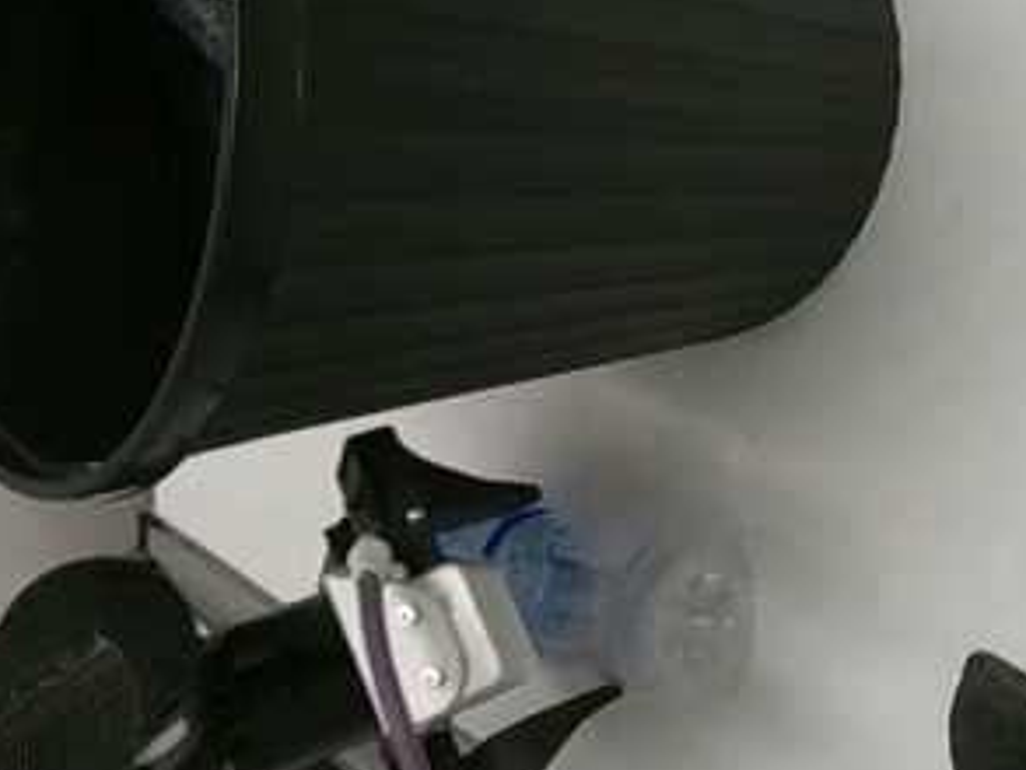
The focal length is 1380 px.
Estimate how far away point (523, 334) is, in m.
0.383
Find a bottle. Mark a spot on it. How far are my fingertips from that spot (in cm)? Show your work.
Where the fingertips would meet: at (541, 664), depth ≈ 14.9 cm
Bottle: at (635, 610), depth ≈ 58.2 cm
Ahead = object depth − fingertip depth = 58.2 − 14.9 = 43.3 cm
Right of the fingertips ≈ 2.1 cm
Down from the fingertips ≈ 2.5 cm
Distance = √(ahead² + right² + down²) = √(43.3² + 2.1² + 2.5²) = 43.4 cm
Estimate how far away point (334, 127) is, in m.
0.296
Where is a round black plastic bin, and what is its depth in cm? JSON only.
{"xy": [548, 113], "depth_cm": 34.8}
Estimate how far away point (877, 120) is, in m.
0.462
